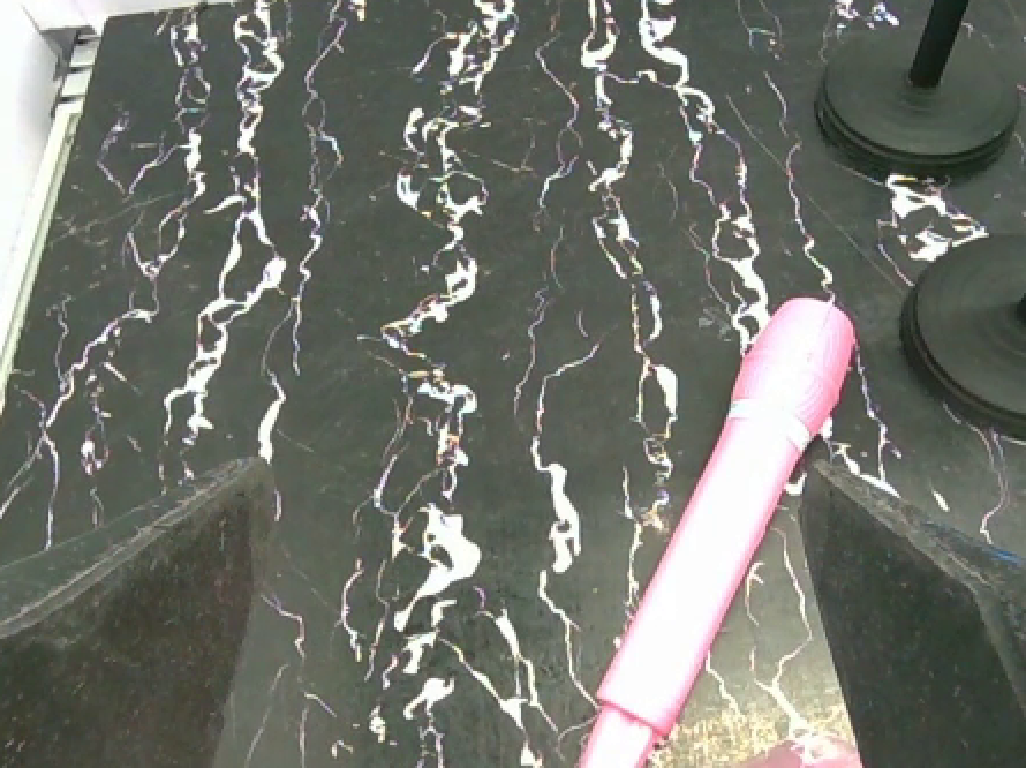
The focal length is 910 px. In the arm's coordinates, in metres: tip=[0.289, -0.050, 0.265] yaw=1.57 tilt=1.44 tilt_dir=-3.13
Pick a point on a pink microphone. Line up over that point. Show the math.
Pink microphone: pixel (791, 372)
Spot straight below the gripper: (583, 741)
Error right in the picture ≈ 0.094 m
Error up in the picture ≈ 0.146 m
Picture right, in the arm's axes = (cos(yaw), sin(yaw)) = (cos(1.57), sin(1.57)) = (0.001, 1.000)
Picture up, in the arm's axes = (-sin(yaw), cos(yaw)) = (-1.000, 0.001)
Move = error right × picture right + error up × picture up = 0.094 × (0.001, 1.000) + 0.146 × (-1.000, 0.001) = (-0.146, 0.094) m
New position = tip + move = (0.289, -0.050) + (-0.146, 0.094) = (0.143, 0.044) m
Length of the move = √((-0.146)² + 0.094²) = 0.174 m
Lined up already (within 0.02 m)? 0.174 ≥ 0.02, so no
